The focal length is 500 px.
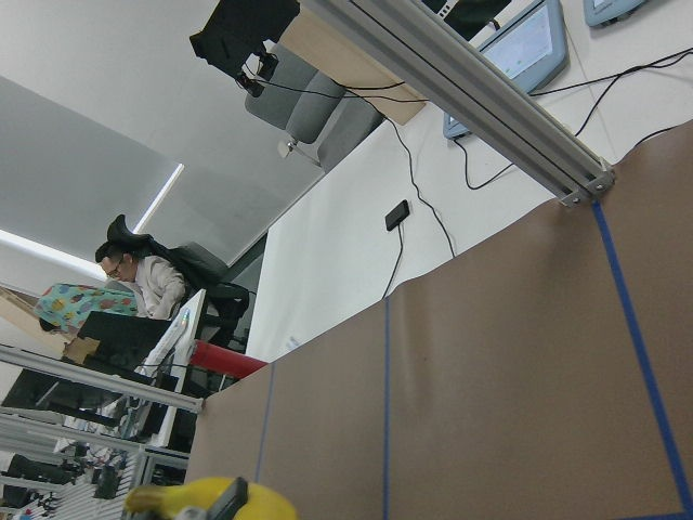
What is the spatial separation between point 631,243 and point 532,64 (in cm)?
53.5

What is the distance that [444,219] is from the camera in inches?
41.34

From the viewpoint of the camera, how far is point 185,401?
1.391 metres

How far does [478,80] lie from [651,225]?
10.26 inches

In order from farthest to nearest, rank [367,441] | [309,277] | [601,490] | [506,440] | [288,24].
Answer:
1. [309,277]
2. [288,24]
3. [367,441]
4. [506,440]
5. [601,490]

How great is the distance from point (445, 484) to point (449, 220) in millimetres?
538

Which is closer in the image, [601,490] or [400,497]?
[601,490]

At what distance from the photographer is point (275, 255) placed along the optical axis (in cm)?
172.1

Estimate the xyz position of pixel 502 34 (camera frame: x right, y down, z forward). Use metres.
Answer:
(0.340, -0.487, 1.085)

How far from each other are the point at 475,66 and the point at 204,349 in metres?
1.048

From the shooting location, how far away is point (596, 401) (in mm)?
538

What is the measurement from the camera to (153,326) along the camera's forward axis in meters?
2.101

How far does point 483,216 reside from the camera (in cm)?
95.5

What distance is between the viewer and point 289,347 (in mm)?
1375

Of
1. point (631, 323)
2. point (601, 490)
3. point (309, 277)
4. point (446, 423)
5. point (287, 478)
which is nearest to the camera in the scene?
point (601, 490)

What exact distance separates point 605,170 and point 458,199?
16.99 inches

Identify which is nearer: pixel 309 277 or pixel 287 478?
pixel 287 478

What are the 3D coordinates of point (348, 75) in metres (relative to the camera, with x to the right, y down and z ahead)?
(0.004, -0.456, 1.245)

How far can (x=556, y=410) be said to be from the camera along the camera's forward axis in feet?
1.877

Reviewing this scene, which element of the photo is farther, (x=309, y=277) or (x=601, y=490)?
(x=309, y=277)

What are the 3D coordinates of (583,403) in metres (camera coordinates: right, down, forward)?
(0.260, 0.160, 0.549)

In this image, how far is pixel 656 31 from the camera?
2.591 ft

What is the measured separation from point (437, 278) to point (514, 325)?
18.5 centimetres
